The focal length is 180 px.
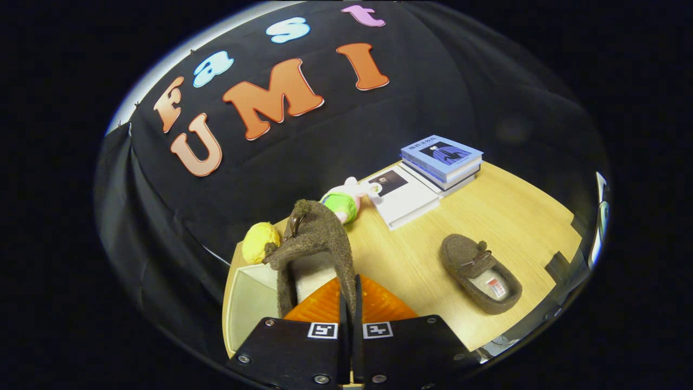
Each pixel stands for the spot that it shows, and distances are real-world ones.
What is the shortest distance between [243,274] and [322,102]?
714 millimetres

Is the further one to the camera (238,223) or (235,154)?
(238,223)

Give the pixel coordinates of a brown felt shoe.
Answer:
[319, 238]

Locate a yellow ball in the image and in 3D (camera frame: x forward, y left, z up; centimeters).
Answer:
(260, 241), at (51.9, 29.9, -14.8)

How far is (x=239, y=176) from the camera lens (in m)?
0.687

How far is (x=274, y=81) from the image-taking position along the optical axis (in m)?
0.498

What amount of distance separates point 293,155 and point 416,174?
49.7 centimetres

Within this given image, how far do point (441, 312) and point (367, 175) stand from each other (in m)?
0.698

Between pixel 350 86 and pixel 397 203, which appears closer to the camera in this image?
pixel 397 203

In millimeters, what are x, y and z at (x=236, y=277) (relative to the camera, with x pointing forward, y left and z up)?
(302, 255, -193)

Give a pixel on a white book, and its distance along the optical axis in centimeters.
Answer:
(403, 197), 49.6 centimeters

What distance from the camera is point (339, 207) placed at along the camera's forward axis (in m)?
0.470

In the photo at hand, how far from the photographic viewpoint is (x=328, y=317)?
0.079 m

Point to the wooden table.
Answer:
(520, 216)

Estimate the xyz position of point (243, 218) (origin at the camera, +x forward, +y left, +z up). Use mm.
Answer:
(803, 561, -95)

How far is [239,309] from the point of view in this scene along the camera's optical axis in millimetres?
244

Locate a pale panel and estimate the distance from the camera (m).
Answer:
[252,306], 0.280 m

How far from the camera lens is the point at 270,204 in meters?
0.796

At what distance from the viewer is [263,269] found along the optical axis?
1.034ft

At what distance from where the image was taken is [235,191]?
72.0cm

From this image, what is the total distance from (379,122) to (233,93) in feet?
2.170

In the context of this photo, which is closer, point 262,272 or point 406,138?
point 262,272
